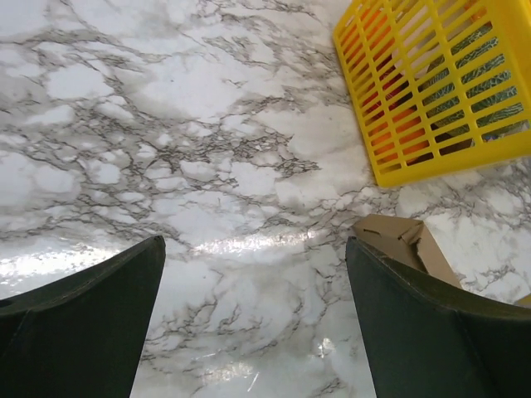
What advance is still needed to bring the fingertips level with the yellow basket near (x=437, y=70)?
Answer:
About 24.6 cm, forward only.
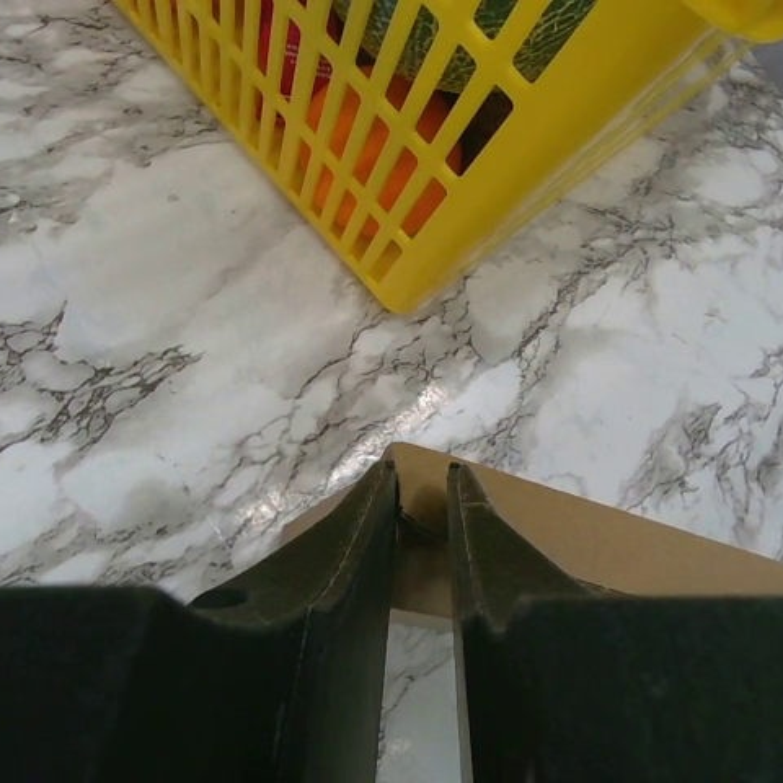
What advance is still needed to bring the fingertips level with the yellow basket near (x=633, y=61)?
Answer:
About 7.7 cm, forward only.
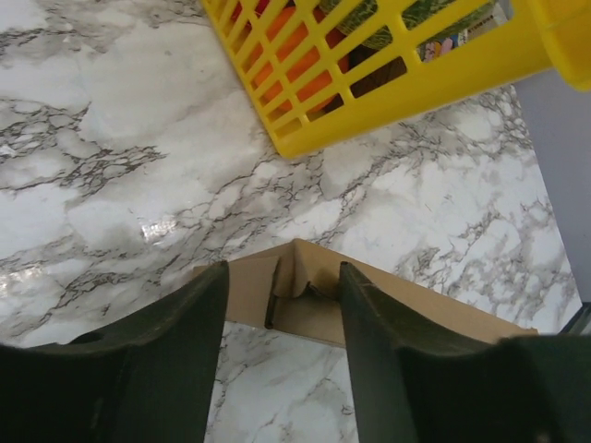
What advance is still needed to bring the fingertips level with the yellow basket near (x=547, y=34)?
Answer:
About 3.6 cm, forward only.
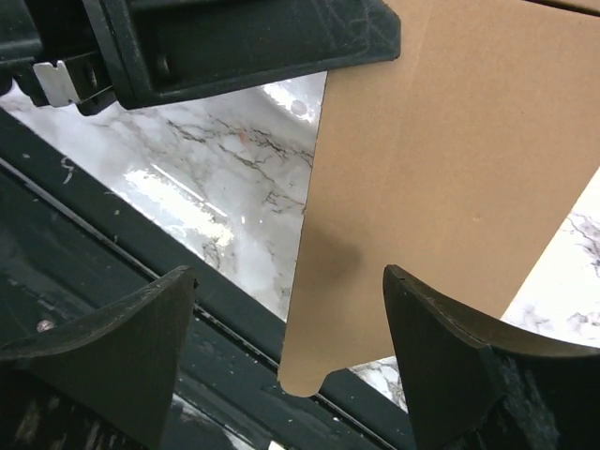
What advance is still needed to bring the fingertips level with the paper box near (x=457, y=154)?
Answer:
About 3.1 cm, forward only.
